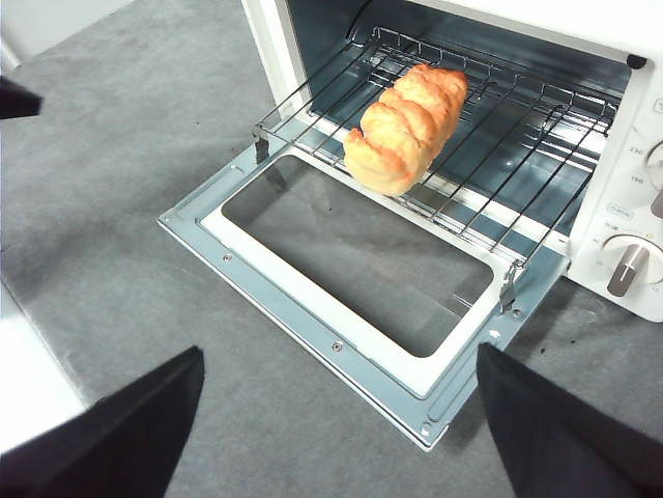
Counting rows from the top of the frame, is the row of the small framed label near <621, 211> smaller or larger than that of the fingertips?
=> Smaller
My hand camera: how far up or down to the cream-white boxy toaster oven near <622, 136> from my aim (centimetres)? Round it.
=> Up by 4 centimetres
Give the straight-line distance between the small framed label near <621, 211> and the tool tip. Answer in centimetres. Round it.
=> 21 centimetres
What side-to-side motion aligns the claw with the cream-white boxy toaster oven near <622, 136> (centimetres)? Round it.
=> Right by 14 centimetres
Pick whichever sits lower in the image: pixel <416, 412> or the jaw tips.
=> Pixel <416, 412>
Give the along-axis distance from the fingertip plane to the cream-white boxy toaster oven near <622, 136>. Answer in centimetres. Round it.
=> 13 centimetres
